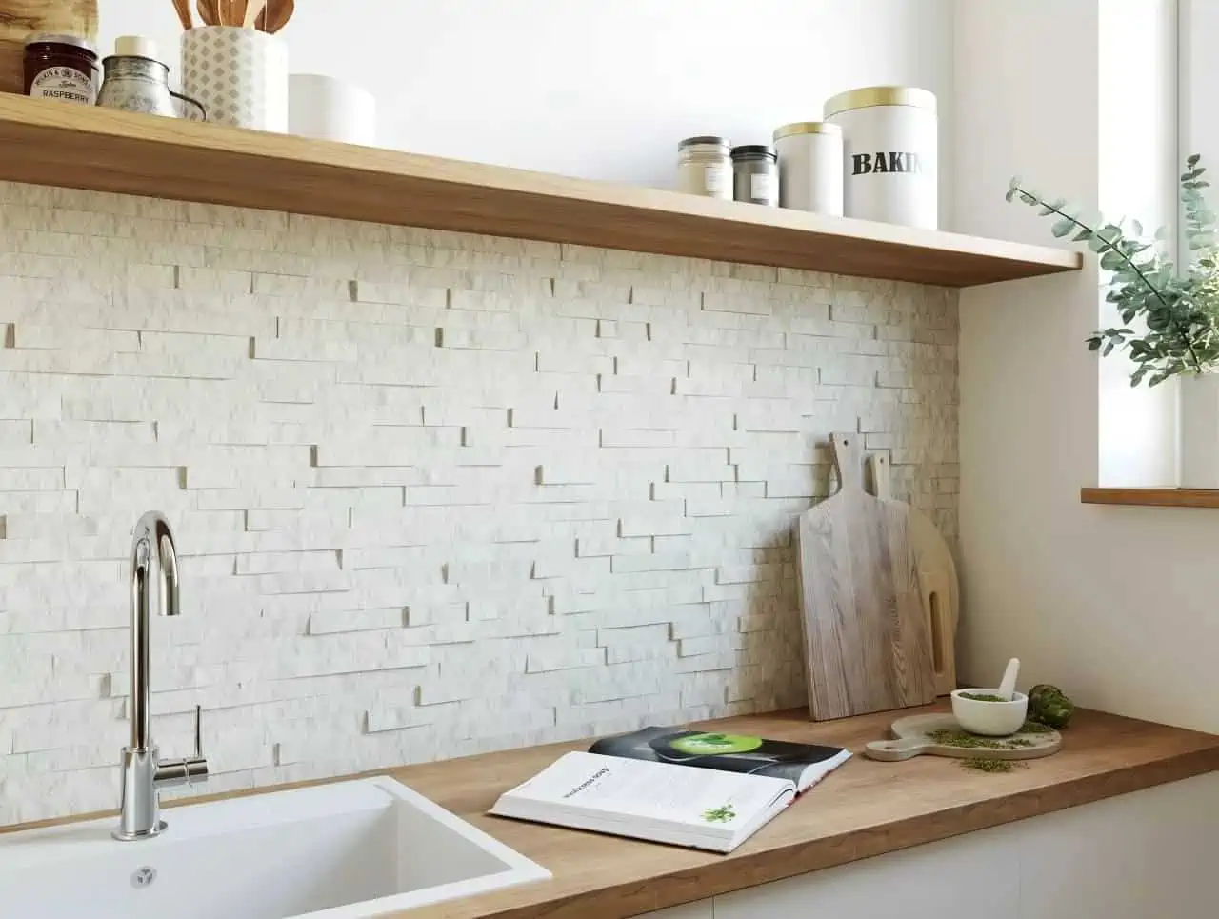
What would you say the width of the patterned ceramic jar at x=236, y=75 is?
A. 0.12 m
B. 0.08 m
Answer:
A
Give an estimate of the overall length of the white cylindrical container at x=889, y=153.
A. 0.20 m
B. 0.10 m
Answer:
A
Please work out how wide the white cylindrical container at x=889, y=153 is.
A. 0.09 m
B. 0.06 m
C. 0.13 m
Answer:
C
